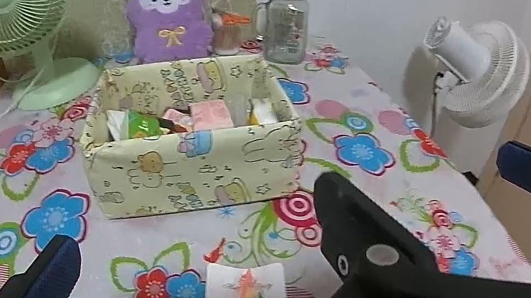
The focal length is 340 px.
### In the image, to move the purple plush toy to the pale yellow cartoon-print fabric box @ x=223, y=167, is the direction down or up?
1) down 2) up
1

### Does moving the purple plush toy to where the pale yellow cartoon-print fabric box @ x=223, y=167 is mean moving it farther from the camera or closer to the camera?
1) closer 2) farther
1

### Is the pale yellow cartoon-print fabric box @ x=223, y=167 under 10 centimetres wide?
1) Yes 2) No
2

